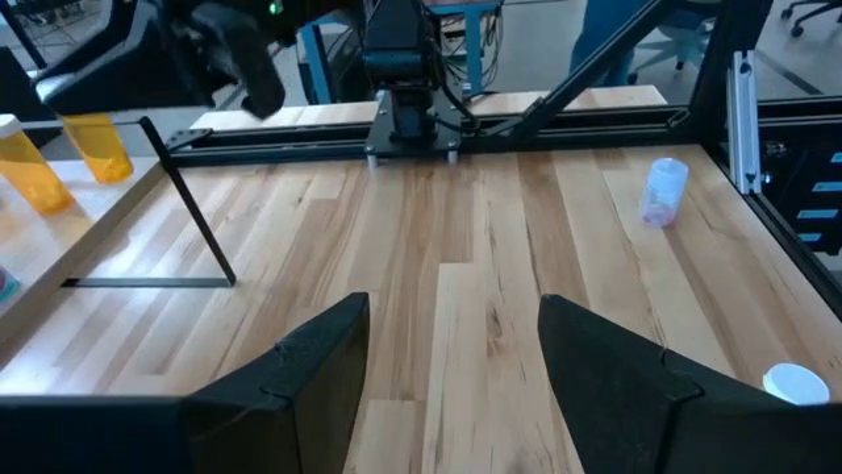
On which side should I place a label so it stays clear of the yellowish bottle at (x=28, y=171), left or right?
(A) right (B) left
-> (A) right
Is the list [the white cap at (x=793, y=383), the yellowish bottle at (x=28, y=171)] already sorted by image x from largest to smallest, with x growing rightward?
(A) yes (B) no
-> (A) yes
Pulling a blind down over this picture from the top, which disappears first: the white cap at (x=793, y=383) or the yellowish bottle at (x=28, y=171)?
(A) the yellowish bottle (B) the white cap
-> (A) the yellowish bottle
